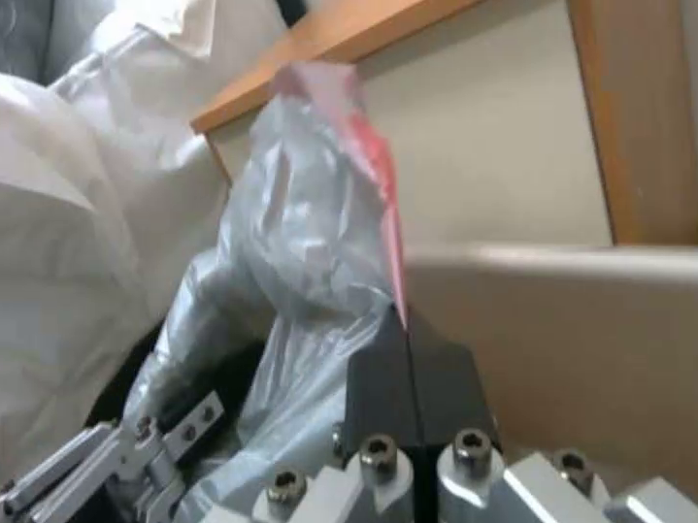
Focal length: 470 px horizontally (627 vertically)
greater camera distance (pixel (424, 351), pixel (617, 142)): pixel (617, 142)
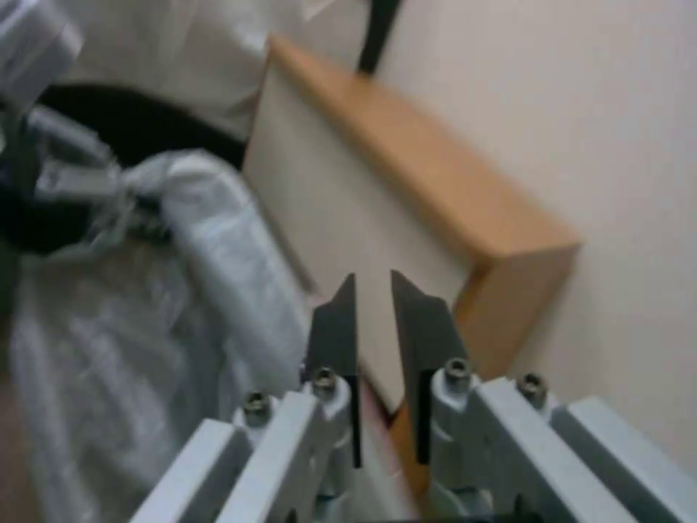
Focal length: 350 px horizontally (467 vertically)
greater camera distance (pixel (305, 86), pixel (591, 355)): pixel (591, 355)
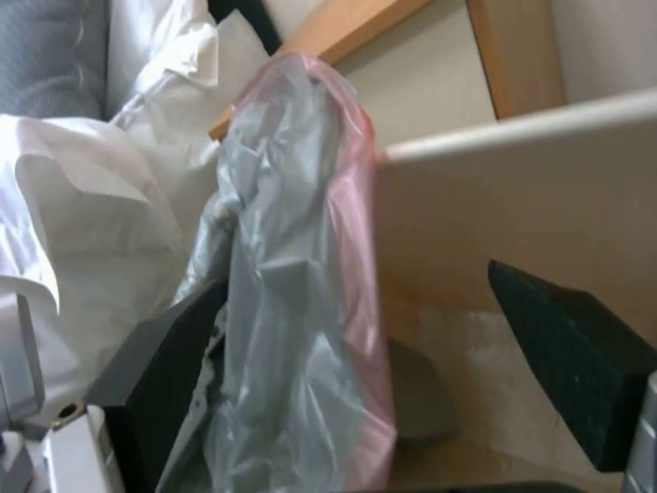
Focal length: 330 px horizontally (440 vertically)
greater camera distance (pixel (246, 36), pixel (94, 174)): pixel (246, 36)
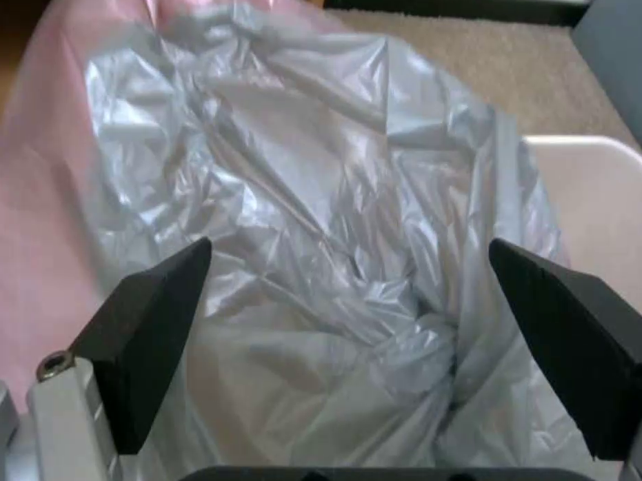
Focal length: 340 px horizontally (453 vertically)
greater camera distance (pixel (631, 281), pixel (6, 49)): pixel (6, 49)
